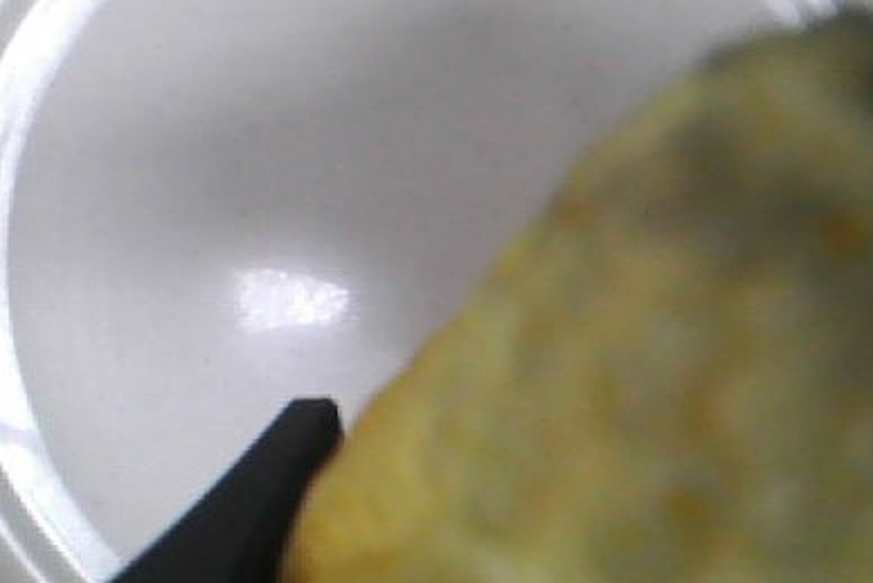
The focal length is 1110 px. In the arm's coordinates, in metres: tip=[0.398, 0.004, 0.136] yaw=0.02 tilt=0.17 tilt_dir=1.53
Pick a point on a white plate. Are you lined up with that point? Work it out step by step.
White plate: at (246, 1)
Where the gripper would land: (523, 300)
Gap right in the image ≈ -0.042 m
Gap up in the image ≈ 0.046 m
Image right, in the arm's axes = (cos(yaw), sin(yaw)) = (cos(0.02), sin(0.02)) = (1.000, 0.020)
Image up, in the arm's axes = (-sin(yaw), cos(yaw)) = (-0.020, 1.000)
Move = gap right × image right + gap up × image up = -0.042 × (1.000, 0.020) + 0.046 × (-0.020, 1.000) = (-0.043, 0.045) m
New position = tip + move = (0.398, 0.004) + (-0.043, 0.045) = (0.355, 0.049) m
Length of the move = √((-0.043)² + 0.045²) = 0.062 m
Lined up (within 0.02 m)? 0.062 ≥ 0.02, so no
